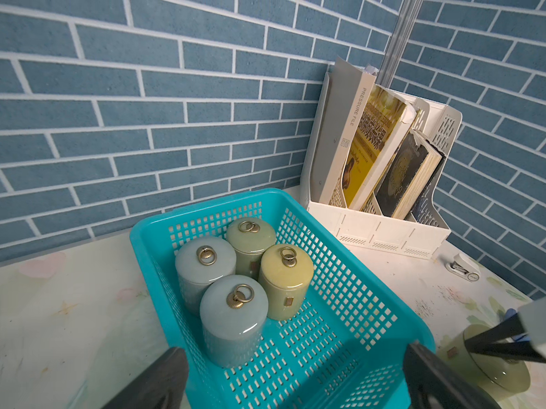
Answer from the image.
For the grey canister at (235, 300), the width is 71 millimeters.
